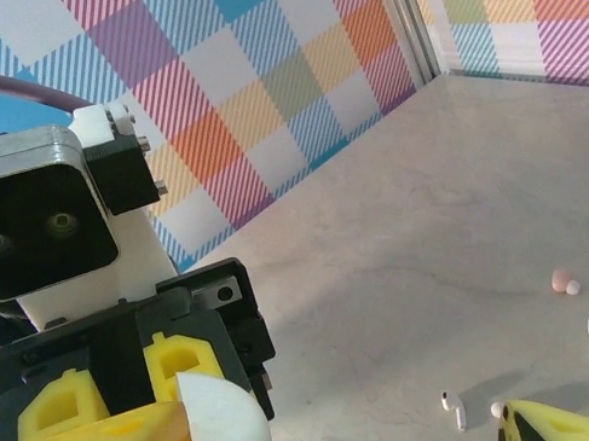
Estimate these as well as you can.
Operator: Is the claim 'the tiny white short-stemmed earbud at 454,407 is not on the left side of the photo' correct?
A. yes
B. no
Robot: A
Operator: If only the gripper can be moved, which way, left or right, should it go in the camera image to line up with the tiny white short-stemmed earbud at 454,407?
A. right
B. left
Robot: A
